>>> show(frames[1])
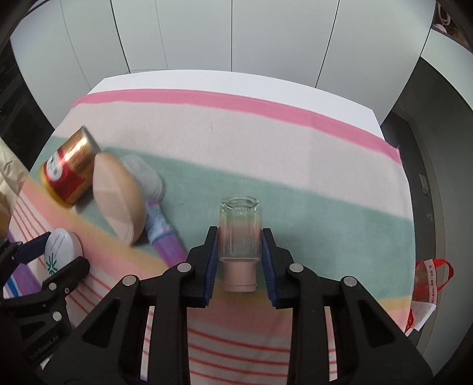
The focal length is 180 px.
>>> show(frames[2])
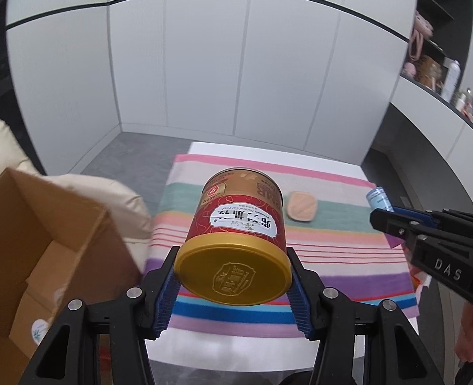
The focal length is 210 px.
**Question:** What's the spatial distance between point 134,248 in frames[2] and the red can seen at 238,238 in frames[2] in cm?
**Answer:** around 38.2 centimeters

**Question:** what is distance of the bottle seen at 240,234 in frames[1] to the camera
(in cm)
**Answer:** around 10.5 centimeters

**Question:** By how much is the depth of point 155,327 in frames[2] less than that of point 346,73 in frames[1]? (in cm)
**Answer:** 57.3 centimeters

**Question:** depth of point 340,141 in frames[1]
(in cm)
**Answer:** around 17.9 centimeters

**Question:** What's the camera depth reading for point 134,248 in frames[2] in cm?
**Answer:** around 38.8 centimeters

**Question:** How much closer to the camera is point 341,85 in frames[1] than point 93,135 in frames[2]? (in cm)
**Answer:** 44.6 centimeters

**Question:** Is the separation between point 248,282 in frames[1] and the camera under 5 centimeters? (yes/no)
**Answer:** no

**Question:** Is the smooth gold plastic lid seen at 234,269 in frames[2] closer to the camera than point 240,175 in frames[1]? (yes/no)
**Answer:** yes

